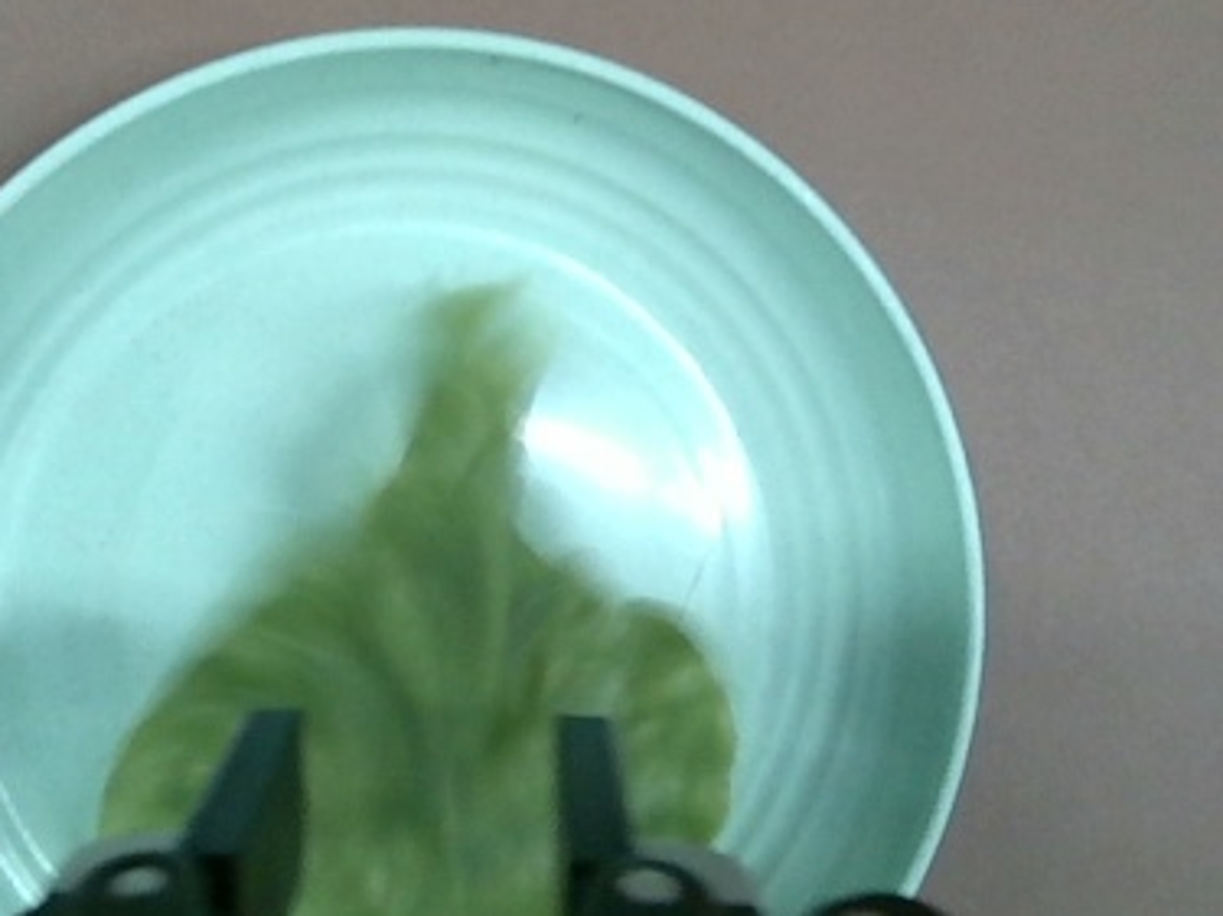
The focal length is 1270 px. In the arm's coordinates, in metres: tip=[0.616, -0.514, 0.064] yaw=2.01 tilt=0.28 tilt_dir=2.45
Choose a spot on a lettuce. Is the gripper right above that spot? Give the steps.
Lettuce: at (432, 627)
Spot straight below the gripper: (375, 731)
Offset right in the image ≈ 0.012 m
Offset up in the image ≈ 0.015 m
Image right, in the arm's axes = (cos(yaw), sin(yaw)) = (cos(2.01), sin(2.01)) = (-0.425, 0.905)
Image up, in the arm's axes = (-sin(yaw), cos(yaw)) = (-0.905, -0.425)
Move = offset right × image right + offset up × image up = 0.012 × (-0.425, 0.905) + 0.015 × (-0.905, -0.425) = (-0.019, 0.004) m
New position = tip + move = (0.616, -0.514) + (-0.019, 0.004) = (0.597, -0.510) m
Distance to move = √((-0.019)² + 0.004²) = 0.019 m
Lined up (within 0.02 m)? 0.019 < 0.02, so yes
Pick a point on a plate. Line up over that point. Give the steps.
Plate: at (76, 399)
Spot straight below the gripper: (375, 731)
Offset right in the image ≈ -0.048 m
Offset up in the image ≈ 0.056 m
Image right, in the arm's axes = (cos(yaw), sin(yaw)) = (cos(2.01), sin(2.01)) = (-0.425, 0.905)
Image up, in the arm's axes = (-sin(yaw), cos(yaw)) = (-0.905, -0.425)
Move = offset right × image right + offset up × image up = -0.048 × (-0.425, 0.905) + 0.056 × (-0.905, -0.425) = (-0.030, -0.067) m
New position = tip + move = (0.616, -0.514) + (-0.030, -0.067) = (0.586, -0.581) m
Distance to move = √((-0.030)² + (-0.067)²) = 0.073 m
Lined up before the move (within 0.02 m)? 0.073 ≥ 0.02, so no
